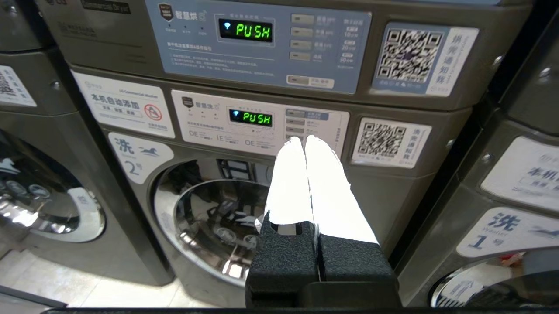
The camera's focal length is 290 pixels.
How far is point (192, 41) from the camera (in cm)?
38.5
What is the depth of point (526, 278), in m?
0.545
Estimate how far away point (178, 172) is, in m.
0.606
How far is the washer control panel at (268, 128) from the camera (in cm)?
48.2
